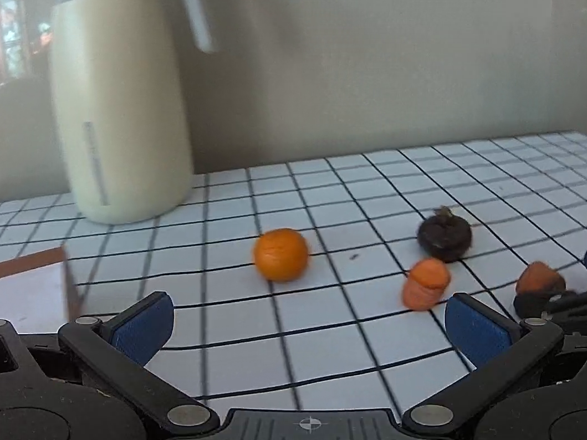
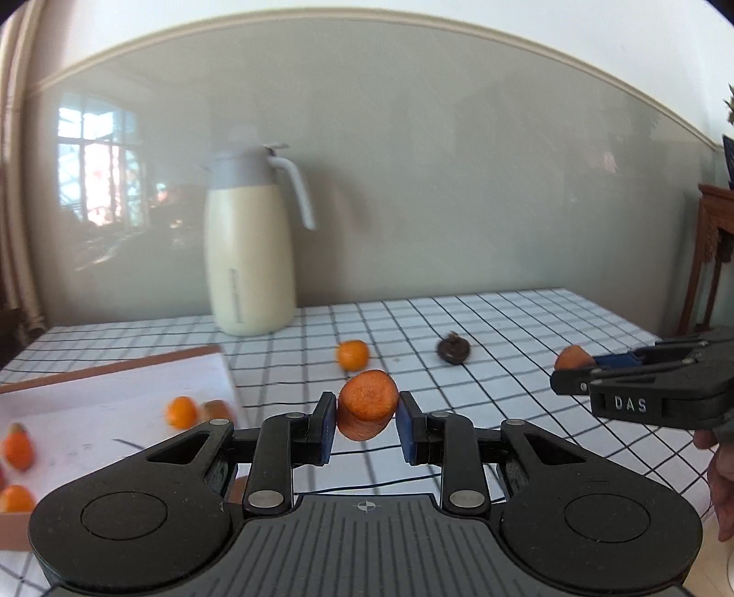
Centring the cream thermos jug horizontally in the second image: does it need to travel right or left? Right.
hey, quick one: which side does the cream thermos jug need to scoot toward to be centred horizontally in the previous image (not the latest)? Right.
